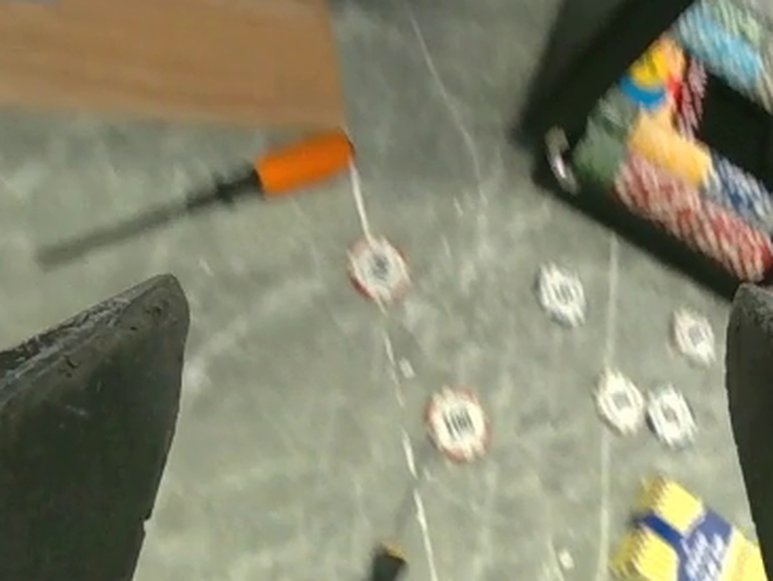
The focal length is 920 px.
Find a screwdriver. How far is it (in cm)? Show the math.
Location: (292, 167)
Opposite edges: (41, 262), (351, 145)
Size in pixels = √((351 - 41)² + (262 - 145)²) = 331 px
True size ≈ 18.2 cm
Depth = focal length · true size / size in pixels = 920 · 18.2 / 331 = 50.6 cm
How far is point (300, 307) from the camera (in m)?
0.517
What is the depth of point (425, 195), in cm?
59.7
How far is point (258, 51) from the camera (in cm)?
57.1
